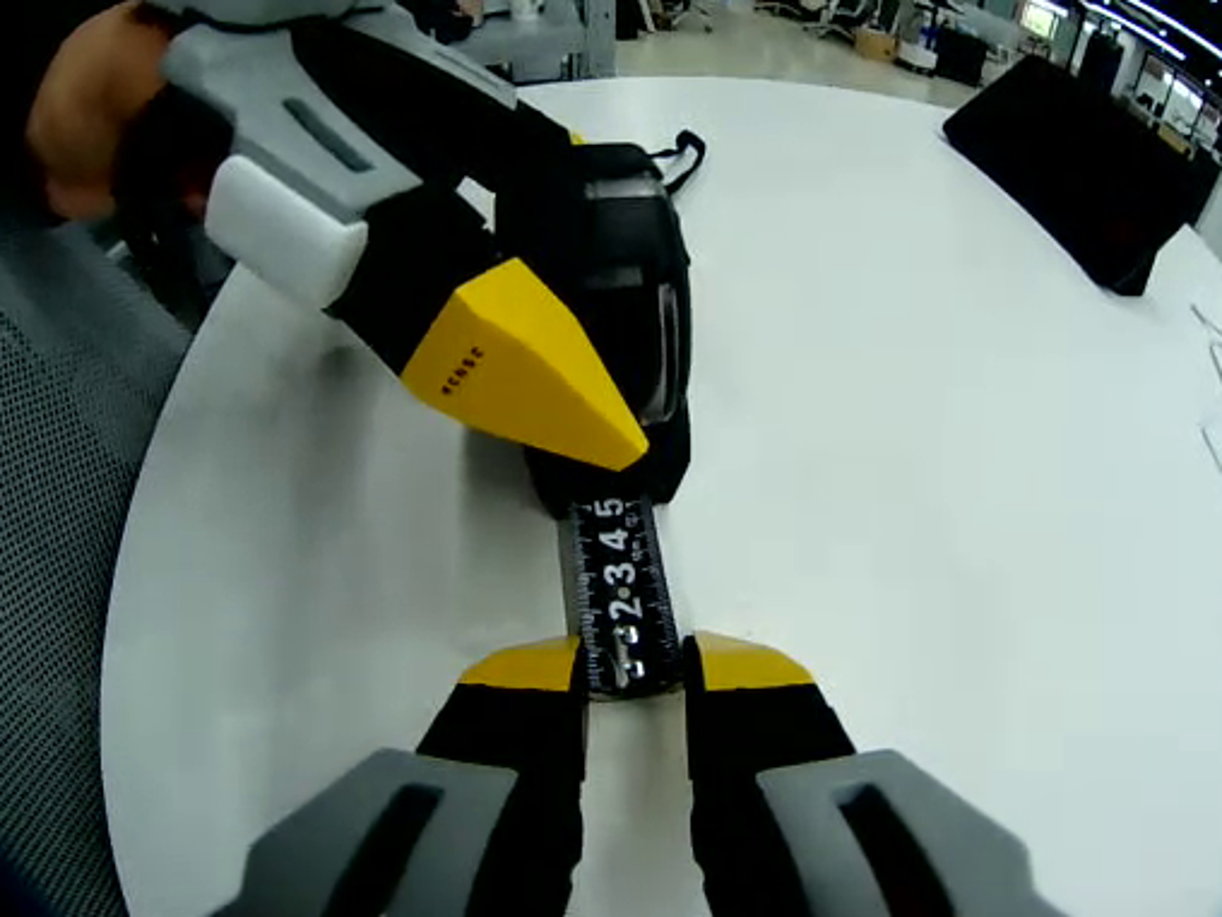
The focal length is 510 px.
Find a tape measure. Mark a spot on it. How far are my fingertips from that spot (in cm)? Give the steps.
Where the fingertips would meet: pixel (636, 632), depth ~ 12.5 cm
Tape measure: pixel (609, 540), depth ~ 12.9 cm
Ahead = object depth - fingertip depth = 12.9 - 12.5 = 0.4 cm
Right of the fingertips ~ -0.7 cm
Down from the fingertips ~ -2.5 cm
Total distance = sqrt(ahead**2 + right**2 + down**2) = sqrt(0.4**2 + (-0.7)**2 + (-2.5)**2) = 2.6 cm
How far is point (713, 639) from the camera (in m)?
0.101
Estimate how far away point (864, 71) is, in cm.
290.3
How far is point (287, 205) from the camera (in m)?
0.071
